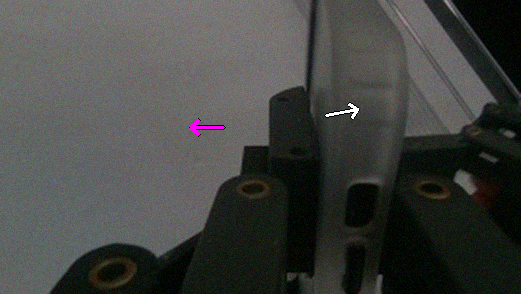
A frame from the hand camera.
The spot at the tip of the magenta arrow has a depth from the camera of twenty-six centimetres.
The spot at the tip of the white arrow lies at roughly seven centimetres from the camera.
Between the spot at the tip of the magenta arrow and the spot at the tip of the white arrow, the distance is twenty centimetres.
